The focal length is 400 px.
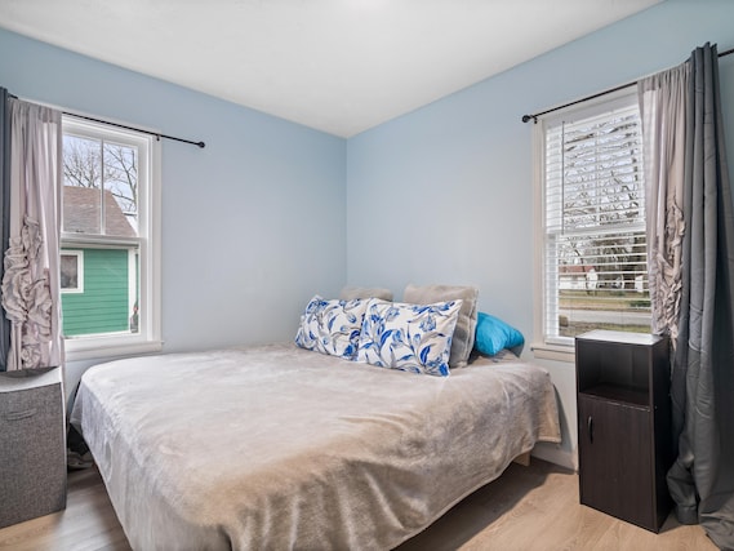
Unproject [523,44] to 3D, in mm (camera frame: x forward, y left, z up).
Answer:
(2359, -930, 1375)

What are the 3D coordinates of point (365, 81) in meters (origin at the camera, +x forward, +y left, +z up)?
(2.80, 0.01, 1.37)

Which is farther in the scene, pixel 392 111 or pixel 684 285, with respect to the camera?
pixel 392 111

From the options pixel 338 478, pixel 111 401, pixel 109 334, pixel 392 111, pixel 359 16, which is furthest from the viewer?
pixel 392 111

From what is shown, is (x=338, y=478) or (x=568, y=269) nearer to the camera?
(x=338, y=478)

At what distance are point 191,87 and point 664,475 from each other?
3651 mm

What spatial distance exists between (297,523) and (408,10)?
7.54 feet

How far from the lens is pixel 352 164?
3854 mm

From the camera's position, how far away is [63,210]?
2.51m

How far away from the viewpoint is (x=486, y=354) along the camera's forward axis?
7.98ft

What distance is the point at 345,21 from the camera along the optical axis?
2130 millimetres

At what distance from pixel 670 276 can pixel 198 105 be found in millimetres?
3176

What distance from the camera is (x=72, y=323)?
2.52 meters

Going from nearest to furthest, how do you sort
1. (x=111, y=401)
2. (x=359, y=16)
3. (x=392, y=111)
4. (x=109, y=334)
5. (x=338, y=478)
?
(x=338, y=478)
(x=111, y=401)
(x=359, y=16)
(x=109, y=334)
(x=392, y=111)

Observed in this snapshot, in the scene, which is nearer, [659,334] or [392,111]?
[659,334]

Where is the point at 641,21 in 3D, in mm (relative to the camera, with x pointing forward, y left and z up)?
(2082, -1448, 1338)

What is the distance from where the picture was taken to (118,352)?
260cm

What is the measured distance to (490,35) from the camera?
2.26 meters

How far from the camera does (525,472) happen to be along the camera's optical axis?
7.54 ft

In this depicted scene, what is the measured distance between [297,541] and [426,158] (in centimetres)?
273

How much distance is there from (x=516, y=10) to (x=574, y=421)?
2290 mm

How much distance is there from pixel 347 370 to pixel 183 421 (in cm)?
99

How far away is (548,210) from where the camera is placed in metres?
2.49
